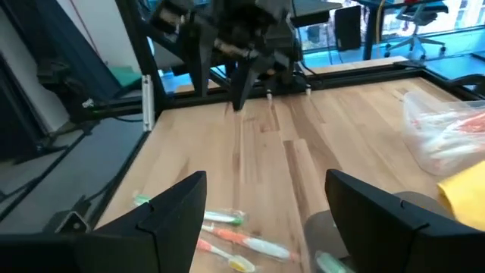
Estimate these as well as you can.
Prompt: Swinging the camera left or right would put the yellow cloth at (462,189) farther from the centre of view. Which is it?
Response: left

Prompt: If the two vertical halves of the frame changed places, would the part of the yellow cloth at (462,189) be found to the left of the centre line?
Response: yes

